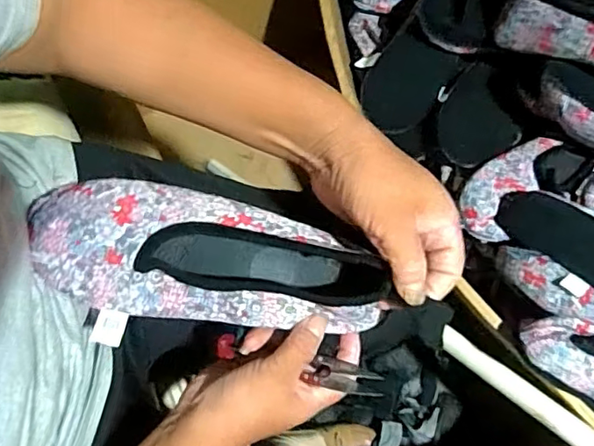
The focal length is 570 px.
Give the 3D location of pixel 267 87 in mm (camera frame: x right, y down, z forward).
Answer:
(-21, -86, 372)

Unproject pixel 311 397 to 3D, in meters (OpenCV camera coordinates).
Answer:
(0.009, 0.123, 0.401)

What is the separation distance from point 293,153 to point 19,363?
8.69 inches

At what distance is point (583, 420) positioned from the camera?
55.5 cm

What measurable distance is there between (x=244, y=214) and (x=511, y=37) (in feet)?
1.447

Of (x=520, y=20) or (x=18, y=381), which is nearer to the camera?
(x=18, y=381)

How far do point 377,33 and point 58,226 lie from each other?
1.897ft

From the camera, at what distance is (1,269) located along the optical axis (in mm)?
326

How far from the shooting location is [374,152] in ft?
1.194

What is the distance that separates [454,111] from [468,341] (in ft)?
0.949

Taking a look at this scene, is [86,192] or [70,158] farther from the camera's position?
[70,158]

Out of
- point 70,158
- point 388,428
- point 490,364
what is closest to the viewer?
point 70,158

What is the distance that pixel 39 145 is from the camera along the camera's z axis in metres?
0.480

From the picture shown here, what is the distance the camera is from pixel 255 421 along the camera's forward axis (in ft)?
1.228

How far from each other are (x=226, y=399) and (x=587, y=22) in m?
0.526

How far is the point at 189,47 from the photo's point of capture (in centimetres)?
36.6

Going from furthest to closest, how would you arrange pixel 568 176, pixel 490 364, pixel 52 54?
pixel 568 176 → pixel 490 364 → pixel 52 54

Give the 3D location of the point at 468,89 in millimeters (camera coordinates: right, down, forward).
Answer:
(206, -161, 736)

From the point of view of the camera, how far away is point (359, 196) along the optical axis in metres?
0.360

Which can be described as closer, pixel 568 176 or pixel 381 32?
pixel 568 176

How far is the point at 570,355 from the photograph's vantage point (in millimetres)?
544

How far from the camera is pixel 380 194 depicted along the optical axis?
35.5cm

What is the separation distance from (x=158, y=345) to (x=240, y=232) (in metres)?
0.153
